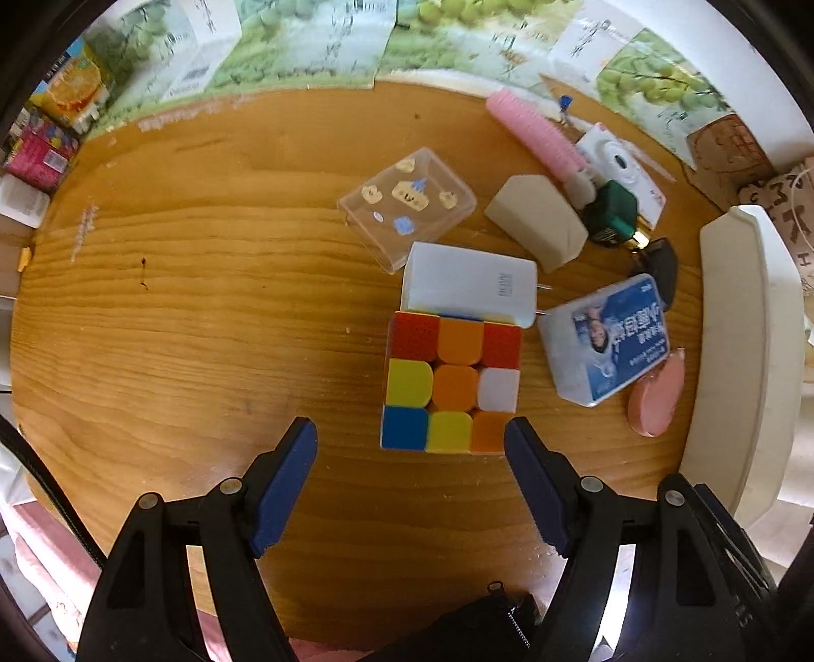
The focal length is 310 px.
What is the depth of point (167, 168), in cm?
15.9
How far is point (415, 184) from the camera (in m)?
0.148
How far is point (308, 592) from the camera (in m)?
0.162
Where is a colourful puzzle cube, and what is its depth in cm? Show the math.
Position in the image: (453, 373)
Edges: (446, 453), (457, 319)
Size in pixels = √((457 - 446)² + (453 - 319)²) = 134 px
Actual size ≈ 5.4 cm
Distance = focal length · actual size / size in pixels = 310 · 5.4 / 134 = 12.5 cm
